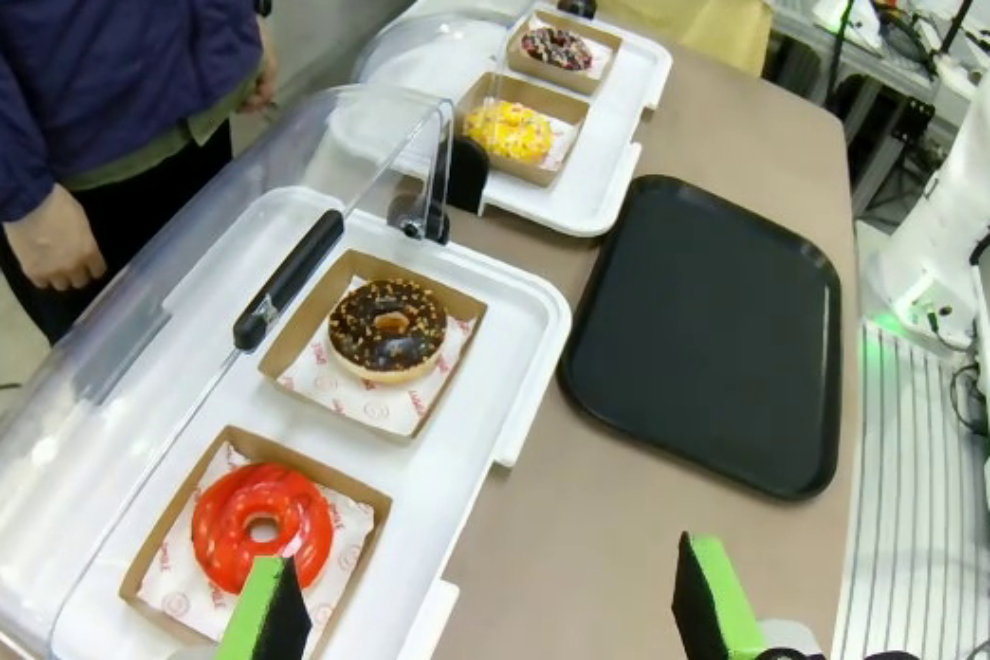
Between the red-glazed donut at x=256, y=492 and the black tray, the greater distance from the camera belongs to the black tray.
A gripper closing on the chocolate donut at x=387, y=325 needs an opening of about 3.6 inches.
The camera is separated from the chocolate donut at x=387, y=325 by 21.1 inches.
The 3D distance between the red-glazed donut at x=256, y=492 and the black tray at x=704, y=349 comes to 16.0 inches.
